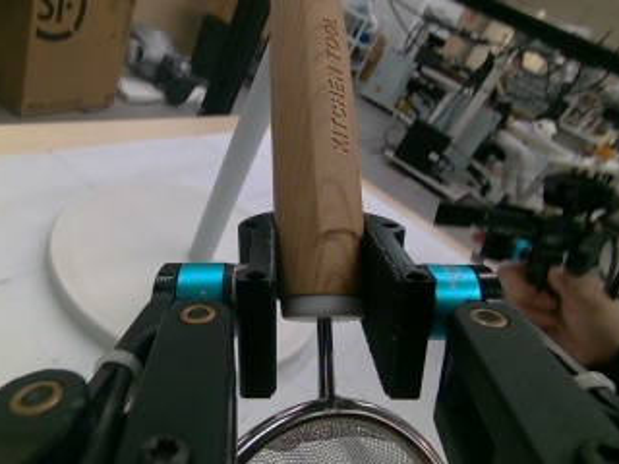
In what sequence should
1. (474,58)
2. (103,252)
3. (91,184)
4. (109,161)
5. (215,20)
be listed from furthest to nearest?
1. (474,58)
2. (215,20)
3. (109,161)
4. (91,184)
5. (103,252)

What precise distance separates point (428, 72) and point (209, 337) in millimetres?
5246

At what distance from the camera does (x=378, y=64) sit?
5.023 metres

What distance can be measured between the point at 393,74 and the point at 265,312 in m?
5.328

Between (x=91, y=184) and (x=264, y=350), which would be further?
(x=91, y=184)

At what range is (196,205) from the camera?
37.9cm

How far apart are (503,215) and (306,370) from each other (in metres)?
0.236

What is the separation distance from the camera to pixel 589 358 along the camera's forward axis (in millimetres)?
374

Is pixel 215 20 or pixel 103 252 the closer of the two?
pixel 103 252

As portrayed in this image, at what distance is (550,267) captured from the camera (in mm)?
360

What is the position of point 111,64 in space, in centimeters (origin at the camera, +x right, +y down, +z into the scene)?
(-88.6, -74.7, 180.1)

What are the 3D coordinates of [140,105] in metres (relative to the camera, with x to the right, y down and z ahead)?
(-0.877, -0.655, 2.102)

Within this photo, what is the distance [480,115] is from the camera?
329.7 centimetres

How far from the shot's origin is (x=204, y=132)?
560 millimetres

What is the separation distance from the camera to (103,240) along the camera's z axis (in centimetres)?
28.7

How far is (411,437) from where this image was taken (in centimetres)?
8.6

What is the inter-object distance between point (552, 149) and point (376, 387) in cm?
310.0

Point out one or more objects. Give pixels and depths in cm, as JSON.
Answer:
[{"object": "handle", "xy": [316, 145], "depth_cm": 8.7}]
